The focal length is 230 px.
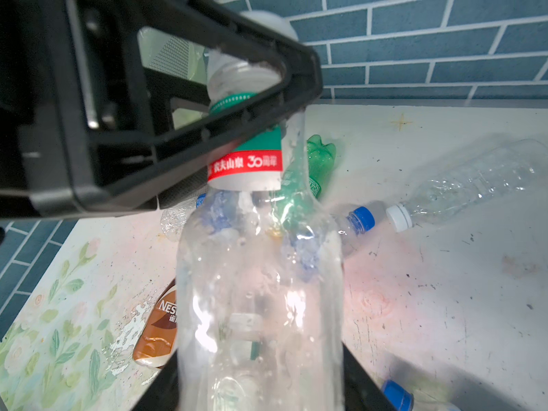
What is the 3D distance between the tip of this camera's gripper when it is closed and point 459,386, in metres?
0.273

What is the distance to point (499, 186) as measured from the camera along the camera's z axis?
31.5 centimetres

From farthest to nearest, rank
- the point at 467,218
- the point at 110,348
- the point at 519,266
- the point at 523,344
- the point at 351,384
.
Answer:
1. the point at 110,348
2. the point at 467,218
3. the point at 519,266
4. the point at 523,344
5. the point at 351,384

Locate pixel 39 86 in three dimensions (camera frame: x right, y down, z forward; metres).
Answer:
(-0.055, -0.026, 0.051)

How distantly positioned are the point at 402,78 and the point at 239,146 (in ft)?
1.448

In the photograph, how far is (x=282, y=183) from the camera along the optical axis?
82mm

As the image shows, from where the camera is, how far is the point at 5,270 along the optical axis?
1.584 feet

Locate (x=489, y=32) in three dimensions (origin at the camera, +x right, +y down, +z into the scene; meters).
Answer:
(0.272, -0.206, 0.325)

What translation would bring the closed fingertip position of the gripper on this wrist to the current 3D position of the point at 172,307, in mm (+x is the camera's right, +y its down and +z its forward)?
(-135, 81, 219)

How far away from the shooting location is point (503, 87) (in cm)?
37.3

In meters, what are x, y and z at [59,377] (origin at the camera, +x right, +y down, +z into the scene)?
(-0.384, 0.287, 0.373)

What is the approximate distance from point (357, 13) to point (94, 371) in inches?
26.51

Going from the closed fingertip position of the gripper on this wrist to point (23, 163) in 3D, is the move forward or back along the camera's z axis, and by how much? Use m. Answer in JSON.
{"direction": "back", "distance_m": 0.039}

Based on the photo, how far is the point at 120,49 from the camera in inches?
2.44

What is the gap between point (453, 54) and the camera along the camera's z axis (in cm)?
36.0

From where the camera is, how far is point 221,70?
0.087 metres

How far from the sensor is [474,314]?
10.40 inches

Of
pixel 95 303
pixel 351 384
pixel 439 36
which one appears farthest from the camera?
pixel 95 303

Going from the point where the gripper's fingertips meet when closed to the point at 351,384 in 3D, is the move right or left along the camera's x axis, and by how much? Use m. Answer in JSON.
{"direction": "right", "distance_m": 0.030}

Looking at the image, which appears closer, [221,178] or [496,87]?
[221,178]

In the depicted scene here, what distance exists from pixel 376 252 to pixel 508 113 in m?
0.265

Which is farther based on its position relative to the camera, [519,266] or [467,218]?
[467,218]

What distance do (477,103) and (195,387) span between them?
508 mm

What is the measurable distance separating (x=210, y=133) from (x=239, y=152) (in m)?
0.014

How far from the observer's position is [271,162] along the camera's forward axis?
81 millimetres
